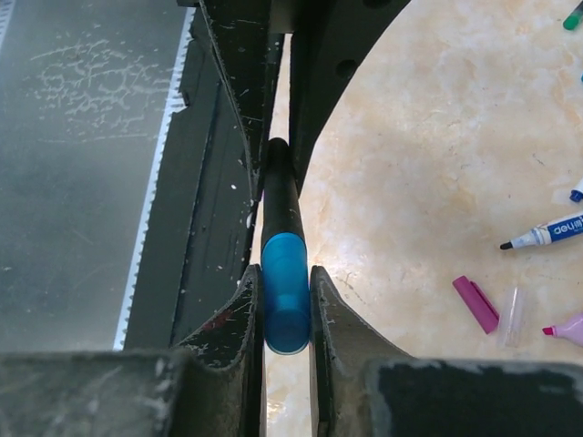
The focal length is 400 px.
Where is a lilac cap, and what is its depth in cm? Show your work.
Pixel: (475, 300)
Edges: (460, 277), (495, 328)
Apparent size = sqrt((495 - 460)^2 + (328 - 277)^2) = 62 px
Physical size: about 4.1 cm
Distance from the camera = focal length * physical size / apparent size = 400 * 4.1 / 62 = 26.5 cm
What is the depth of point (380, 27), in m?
0.12
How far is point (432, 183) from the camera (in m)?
0.32
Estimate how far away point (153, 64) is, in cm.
46.0
